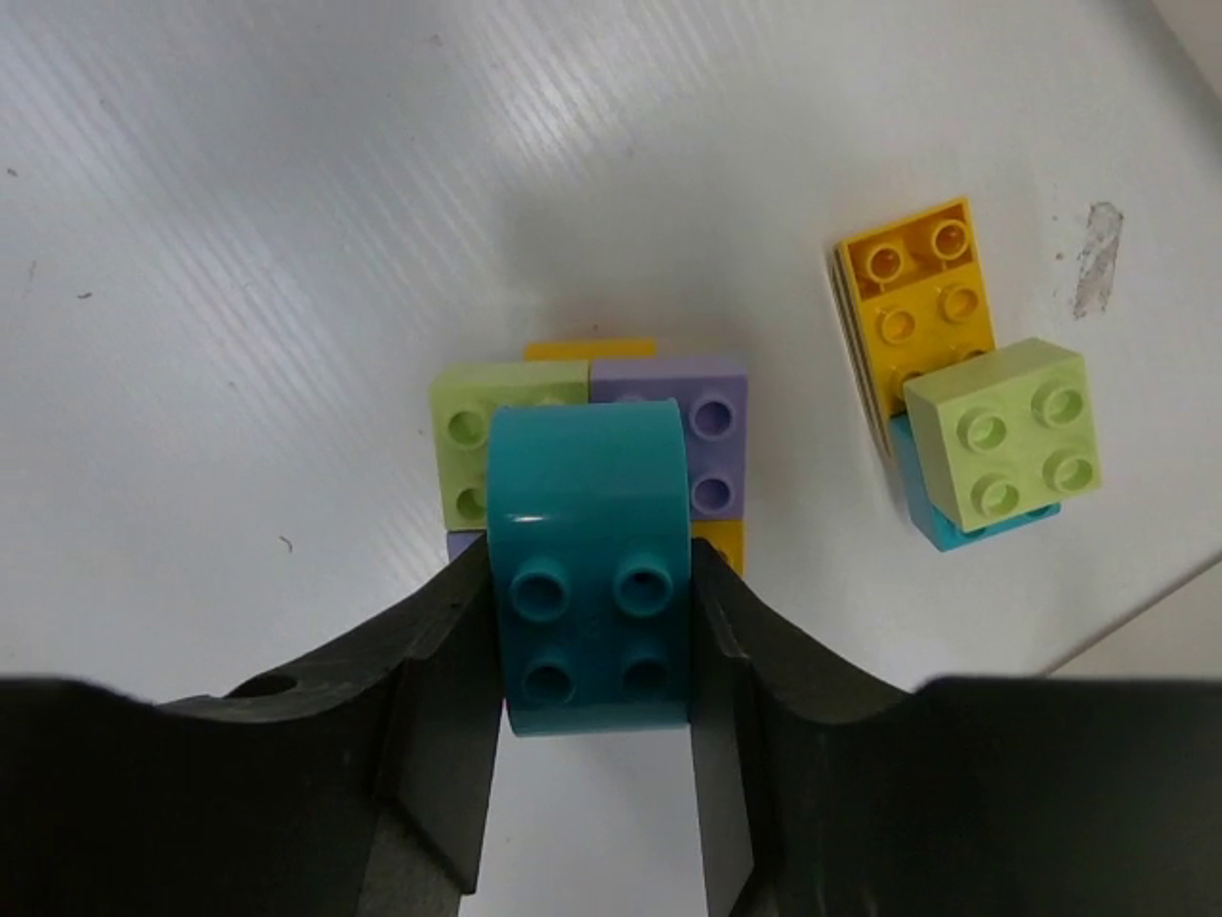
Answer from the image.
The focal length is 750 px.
Tell me the width of the teal lego near x=587, y=482 in the real world. Measure in millimetres. Tell me briefly. Looks like 31mm.
how long the teal lego near x=587, y=482 is, in millimetres? Tell me briefly. 55mm.
What depth does the camera see the teal lego near x=587, y=482 at, in millimetres? Tell me briefly. The camera is 117mm from the teal lego near x=587, y=482.
Estimate how far from the lens the pale purple brick near x=707, y=386 is. Measure in millimetres. Tell me briefly. About 145mm from the camera.
